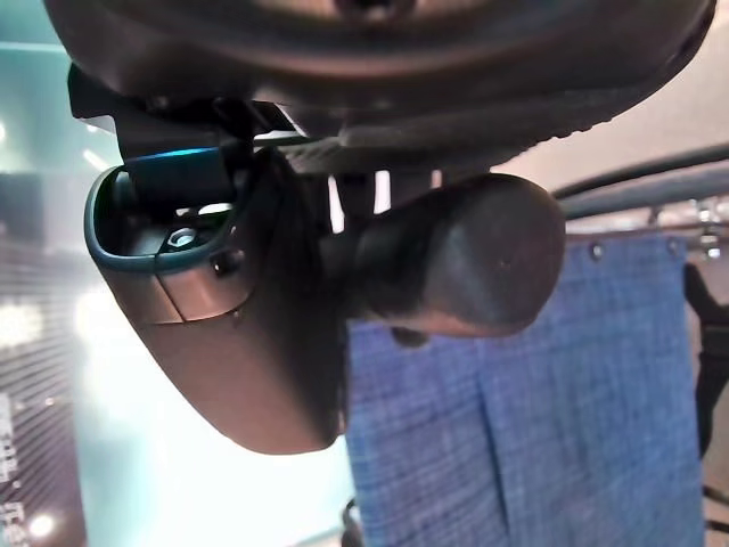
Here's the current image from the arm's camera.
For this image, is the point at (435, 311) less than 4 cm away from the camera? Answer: No
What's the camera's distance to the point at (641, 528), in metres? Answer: 0.32 m
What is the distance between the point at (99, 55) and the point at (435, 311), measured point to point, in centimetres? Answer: 7 cm
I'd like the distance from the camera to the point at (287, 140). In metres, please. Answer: 0.07 m
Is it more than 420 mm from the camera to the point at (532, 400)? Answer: No
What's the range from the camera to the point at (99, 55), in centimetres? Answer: 4 cm
